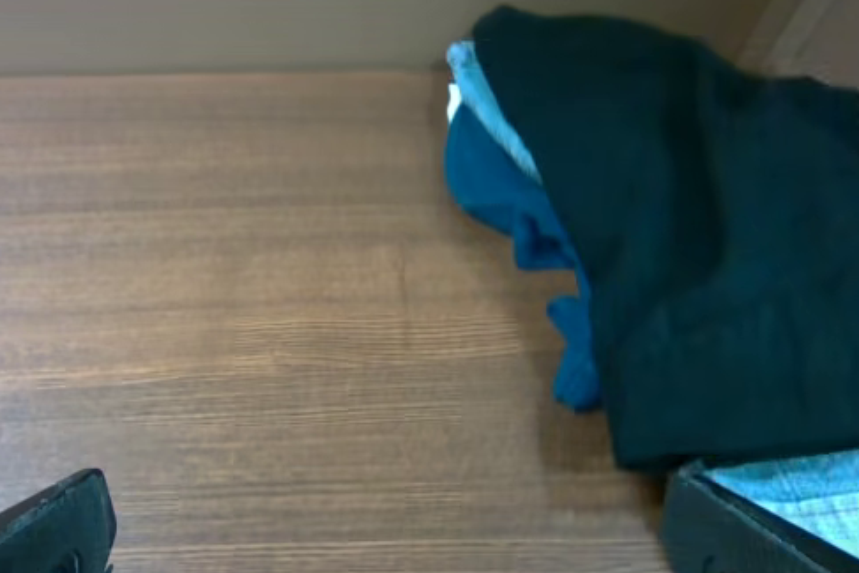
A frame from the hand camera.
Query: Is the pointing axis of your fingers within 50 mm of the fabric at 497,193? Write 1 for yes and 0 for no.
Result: 0
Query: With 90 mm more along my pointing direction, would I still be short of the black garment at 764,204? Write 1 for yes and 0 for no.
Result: 1
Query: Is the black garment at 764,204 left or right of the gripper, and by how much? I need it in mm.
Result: 163 to the right
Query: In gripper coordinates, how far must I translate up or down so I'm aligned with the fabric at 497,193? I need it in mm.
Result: 32 down
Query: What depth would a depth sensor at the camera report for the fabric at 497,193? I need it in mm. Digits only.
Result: 393
